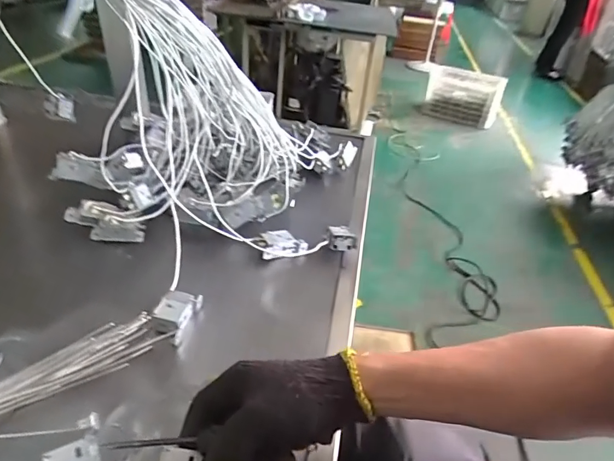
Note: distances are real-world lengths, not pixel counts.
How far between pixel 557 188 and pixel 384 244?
47.63 inches

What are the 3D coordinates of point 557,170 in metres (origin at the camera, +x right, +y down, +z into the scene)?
(1.362, -0.329, 2.361)

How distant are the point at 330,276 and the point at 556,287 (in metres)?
1.457

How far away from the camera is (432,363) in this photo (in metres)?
0.342

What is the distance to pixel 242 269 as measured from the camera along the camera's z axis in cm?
61.3

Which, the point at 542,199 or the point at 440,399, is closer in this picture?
the point at 440,399

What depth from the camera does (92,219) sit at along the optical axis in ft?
1.957

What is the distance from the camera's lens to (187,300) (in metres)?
0.495

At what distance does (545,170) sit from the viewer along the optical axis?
2.373 meters

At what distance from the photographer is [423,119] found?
2733 mm

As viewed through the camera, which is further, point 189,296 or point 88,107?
point 88,107

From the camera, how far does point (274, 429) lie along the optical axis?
1.046ft

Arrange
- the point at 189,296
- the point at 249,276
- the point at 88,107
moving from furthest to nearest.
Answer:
the point at 88,107, the point at 249,276, the point at 189,296

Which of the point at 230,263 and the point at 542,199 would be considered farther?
the point at 542,199

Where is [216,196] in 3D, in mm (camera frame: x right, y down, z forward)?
(-137, -52, 655)

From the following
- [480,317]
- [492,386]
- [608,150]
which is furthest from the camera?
[608,150]

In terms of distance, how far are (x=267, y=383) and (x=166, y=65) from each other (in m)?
0.386

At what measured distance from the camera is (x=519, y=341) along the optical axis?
1.149 ft

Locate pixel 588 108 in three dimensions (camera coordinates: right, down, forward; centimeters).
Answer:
(143.6, -62.4, 221.2)

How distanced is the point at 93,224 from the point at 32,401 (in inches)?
10.43

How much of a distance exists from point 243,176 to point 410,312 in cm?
107.8

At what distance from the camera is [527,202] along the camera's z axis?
7.432ft

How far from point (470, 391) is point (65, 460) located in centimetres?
30.6
